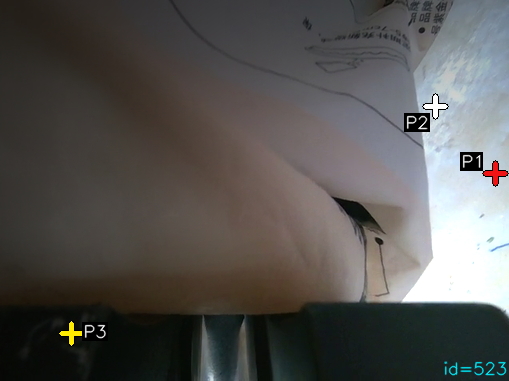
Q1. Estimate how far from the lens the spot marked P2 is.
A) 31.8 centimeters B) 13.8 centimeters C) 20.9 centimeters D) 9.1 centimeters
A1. B

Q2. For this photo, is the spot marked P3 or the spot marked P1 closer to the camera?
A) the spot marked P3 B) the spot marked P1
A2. A

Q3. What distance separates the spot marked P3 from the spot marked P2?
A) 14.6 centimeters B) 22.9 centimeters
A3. A

